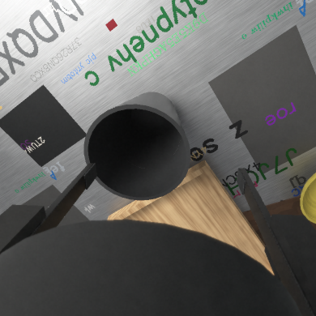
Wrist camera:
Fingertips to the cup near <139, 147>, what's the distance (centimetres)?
9.7 cm.
